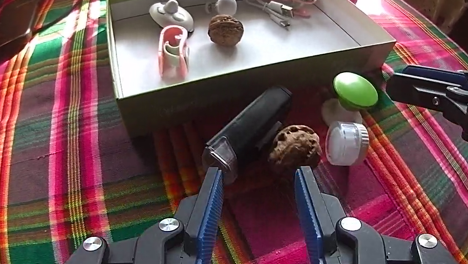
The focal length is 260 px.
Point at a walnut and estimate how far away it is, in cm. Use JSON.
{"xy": [224, 31], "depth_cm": 20.4}
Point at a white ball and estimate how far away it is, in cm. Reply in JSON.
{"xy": [227, 6], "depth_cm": 23.3}
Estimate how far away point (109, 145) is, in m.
0.141
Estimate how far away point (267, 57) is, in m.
0.220
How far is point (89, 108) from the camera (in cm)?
15.5
